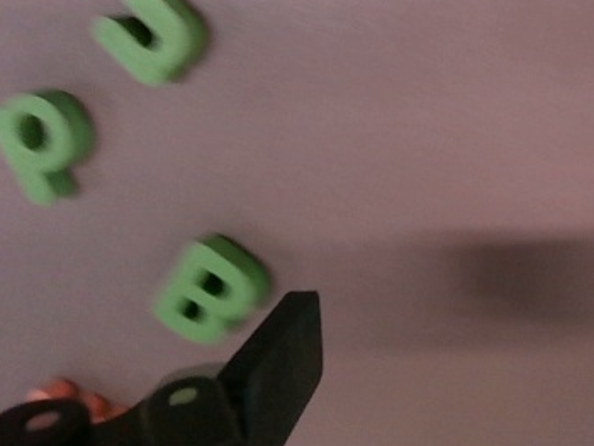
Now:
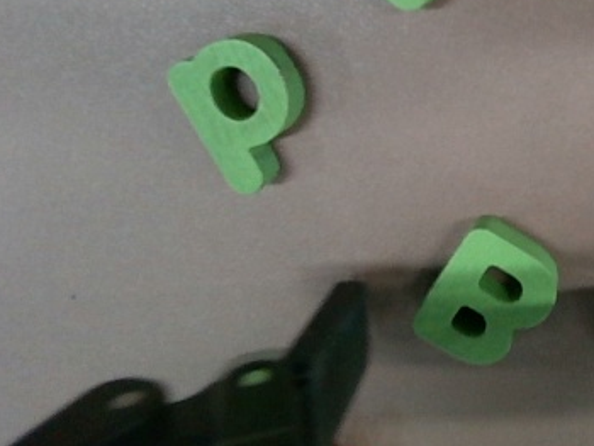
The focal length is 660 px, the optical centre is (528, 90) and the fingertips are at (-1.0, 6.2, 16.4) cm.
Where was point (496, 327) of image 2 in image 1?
[211, 316]
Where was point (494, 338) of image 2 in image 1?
[210, 323]
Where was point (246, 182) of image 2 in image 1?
[42, 197]
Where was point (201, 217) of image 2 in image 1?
[6, 221]
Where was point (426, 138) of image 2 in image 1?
[173, 173]
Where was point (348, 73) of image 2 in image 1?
[120, 123]
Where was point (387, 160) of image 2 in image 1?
[147, 187]
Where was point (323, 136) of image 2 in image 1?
[103, 166]
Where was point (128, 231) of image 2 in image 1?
out of view
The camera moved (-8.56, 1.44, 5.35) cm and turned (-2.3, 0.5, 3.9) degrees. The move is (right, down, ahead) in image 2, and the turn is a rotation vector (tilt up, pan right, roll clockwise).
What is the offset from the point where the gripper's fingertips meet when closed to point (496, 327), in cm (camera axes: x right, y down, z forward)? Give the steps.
Same point in image 1: (211, 316)
Lens distortion: small
Without the rotation = (211, 316) rotated by (2.3, -0.5, -3.9) degrees = (223, 309)
Shift in x = 223 - 496 = -273 px
Pixels from centre = 223 - 528 = -305 px
Depth = (focal length · move right - pixels from centre · move ahead) / shift = (660 · (-8.56) - (-305) · 5.35) / (-273) = (-5649.6 - (-1631.75)) / (-273) = -4017.85 / (-273) = 14.7 cm
Right of the camera = (x - centre x) · depth / focal length = (496 - 528) · 14.7 / 660 = -0.7 cm
Down from the camera = (y - centre y) · depth / focal length = (327 - 90) · 14.7 / 660 = 5.3 cm
Offset = (right, down, depth) - fingertips = (-0.7, 5.3, 14.7) - (-1.0, 6.2, 16.4) = (0.3, -0.9, -1.7) cm
Between the fingers? maybe
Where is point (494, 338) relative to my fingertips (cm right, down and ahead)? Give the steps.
Same point in image 1: (210, 323)
Lens distortion: small
Without the rotation = (210, 323) rotated by (2.3, -0.5, -3.9) degrees = (223, 315)
Shift in x = 223 - 494 = -271 px
Pixels from centre = 223 - 528 = -305 px
Depth = (focal length · move right - pixels from centre · move ahead) / shift = (660 · (-8.56) - (-305) · 5.35) / (-271) = (-5649.6 - (-1631.75)) / (-271) = -4017.85 / (-271) = 14.8 cm
Right of the camera = (x - centre x) · depth / focal length = (494 - 528) · 14.8 / 660 = -0.8 cm
Down from the camera = (y - centre y) · depth / focal length = (338 - 90) · 14.8 / 660 = 5.6 cm
Offset = (right, down, depth) - fingertips = (-0.8, 5.6, 14.8) - (-1.0, 6.2, 16.4) = (0.2, -0.6, -1.6) cm
Between the fingers? yes
